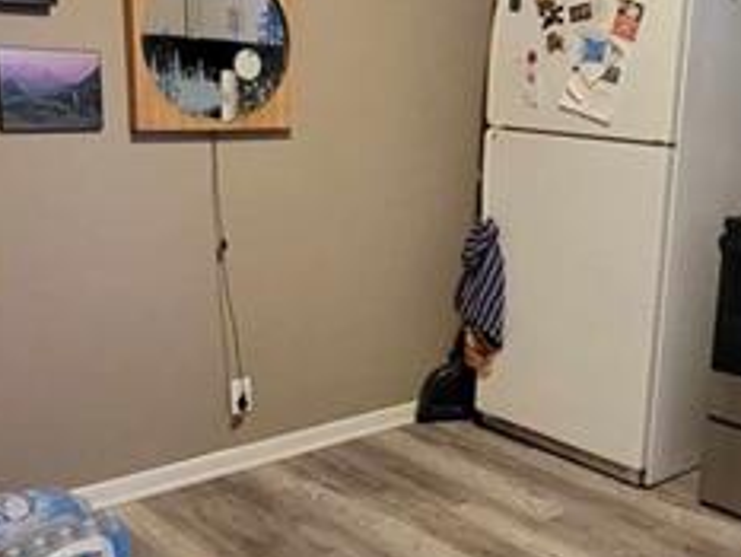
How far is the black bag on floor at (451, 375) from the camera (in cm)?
367.2
